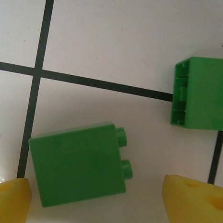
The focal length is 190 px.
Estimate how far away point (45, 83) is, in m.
0.10
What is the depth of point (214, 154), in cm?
10.0
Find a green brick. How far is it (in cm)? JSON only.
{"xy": [77, 164], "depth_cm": 8.3}
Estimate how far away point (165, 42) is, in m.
0.10
